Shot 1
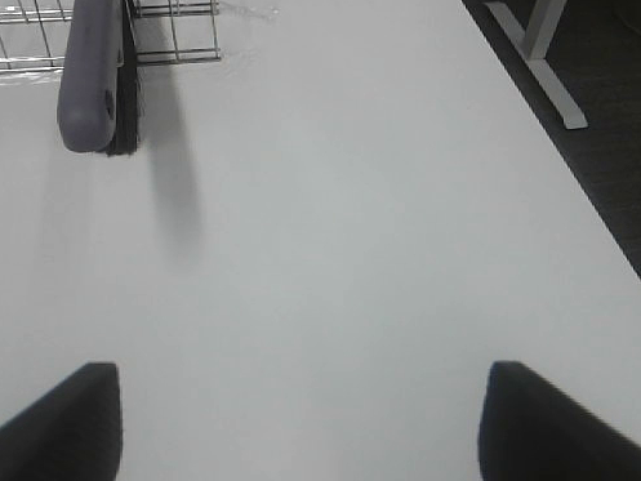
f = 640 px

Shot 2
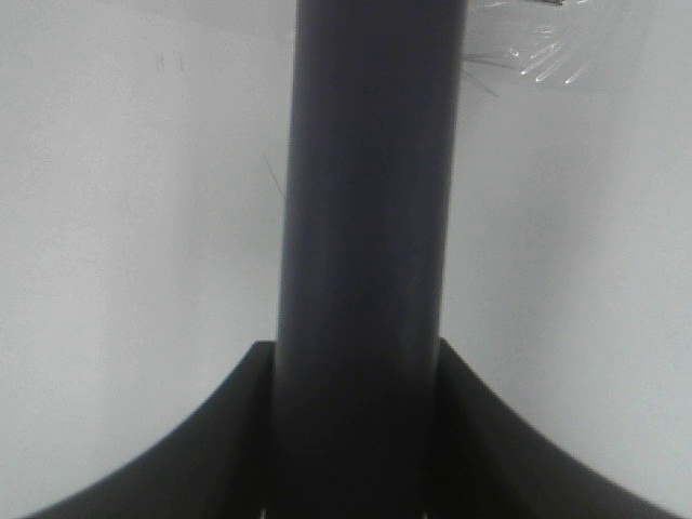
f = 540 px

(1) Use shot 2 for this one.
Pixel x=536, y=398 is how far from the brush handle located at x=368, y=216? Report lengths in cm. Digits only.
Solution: 20.9
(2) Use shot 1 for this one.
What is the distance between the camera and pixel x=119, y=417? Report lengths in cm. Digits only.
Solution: 11.8
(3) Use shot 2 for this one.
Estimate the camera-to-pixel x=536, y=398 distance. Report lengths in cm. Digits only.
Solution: 25.9
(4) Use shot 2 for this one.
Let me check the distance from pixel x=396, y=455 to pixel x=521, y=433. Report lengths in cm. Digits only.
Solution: 2.1
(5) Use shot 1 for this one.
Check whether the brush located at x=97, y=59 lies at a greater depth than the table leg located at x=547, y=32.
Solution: nope
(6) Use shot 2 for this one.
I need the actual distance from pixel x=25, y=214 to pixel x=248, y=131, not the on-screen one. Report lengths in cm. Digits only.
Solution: 8.5
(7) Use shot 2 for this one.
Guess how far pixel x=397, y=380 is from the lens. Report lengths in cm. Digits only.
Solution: 9.0
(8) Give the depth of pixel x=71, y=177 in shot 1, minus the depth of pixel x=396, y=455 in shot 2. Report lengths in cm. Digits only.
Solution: 38.4
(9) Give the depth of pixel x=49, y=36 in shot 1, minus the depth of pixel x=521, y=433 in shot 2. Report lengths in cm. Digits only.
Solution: 50.1
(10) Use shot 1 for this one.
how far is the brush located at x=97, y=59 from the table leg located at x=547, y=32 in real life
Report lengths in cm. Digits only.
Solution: 162.1
